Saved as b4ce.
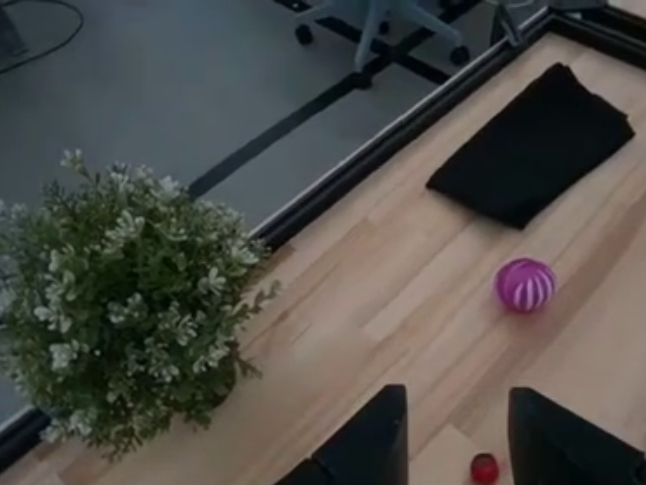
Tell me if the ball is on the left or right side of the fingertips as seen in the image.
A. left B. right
B
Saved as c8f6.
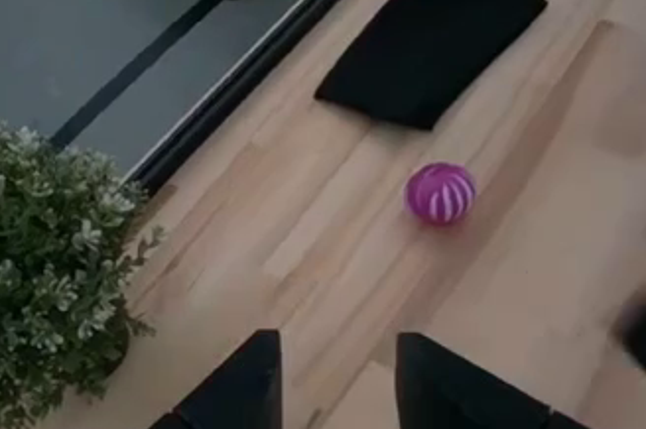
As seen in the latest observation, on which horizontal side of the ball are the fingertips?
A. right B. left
B
